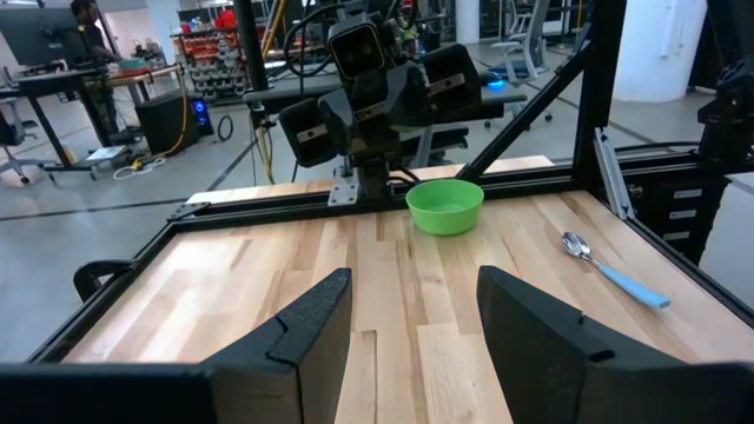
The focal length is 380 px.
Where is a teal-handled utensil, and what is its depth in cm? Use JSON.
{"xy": [650, 298], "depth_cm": 39.4}
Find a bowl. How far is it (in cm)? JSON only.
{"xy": [443, 200], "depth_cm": 63.8}
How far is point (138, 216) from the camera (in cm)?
302.4
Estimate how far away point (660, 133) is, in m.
3.18
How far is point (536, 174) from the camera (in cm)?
69.3
